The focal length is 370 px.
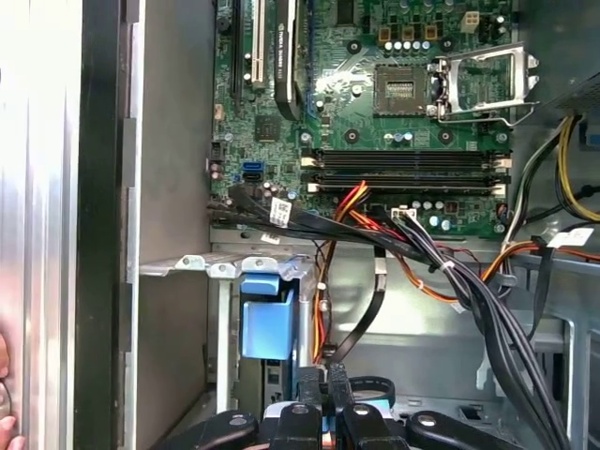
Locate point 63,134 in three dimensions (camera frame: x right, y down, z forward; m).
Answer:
(-0.227, -0.091, 0.356)

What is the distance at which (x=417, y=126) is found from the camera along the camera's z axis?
302mm

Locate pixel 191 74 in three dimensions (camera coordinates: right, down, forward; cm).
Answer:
(-8.0, -11.6, 27.8)

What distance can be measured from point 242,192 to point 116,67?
117 mm

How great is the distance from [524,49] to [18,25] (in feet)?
1.492

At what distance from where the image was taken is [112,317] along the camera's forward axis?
0.165 m

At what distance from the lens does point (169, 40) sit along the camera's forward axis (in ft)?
0.787

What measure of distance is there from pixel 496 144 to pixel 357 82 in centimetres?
12.2

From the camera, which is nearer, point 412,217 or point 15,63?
point 412,217

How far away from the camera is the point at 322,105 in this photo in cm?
30.2

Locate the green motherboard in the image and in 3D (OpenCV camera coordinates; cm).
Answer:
[395, 104], at (7.9, -10.1, 30.3)

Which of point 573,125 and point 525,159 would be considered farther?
point 525,159

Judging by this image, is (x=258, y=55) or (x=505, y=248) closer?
(x=505, y=248)

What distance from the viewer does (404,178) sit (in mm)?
294

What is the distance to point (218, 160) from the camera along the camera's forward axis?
0.315 meters

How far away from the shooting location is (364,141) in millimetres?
307

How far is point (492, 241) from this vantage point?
11.82 inches

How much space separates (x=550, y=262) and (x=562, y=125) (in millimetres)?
126
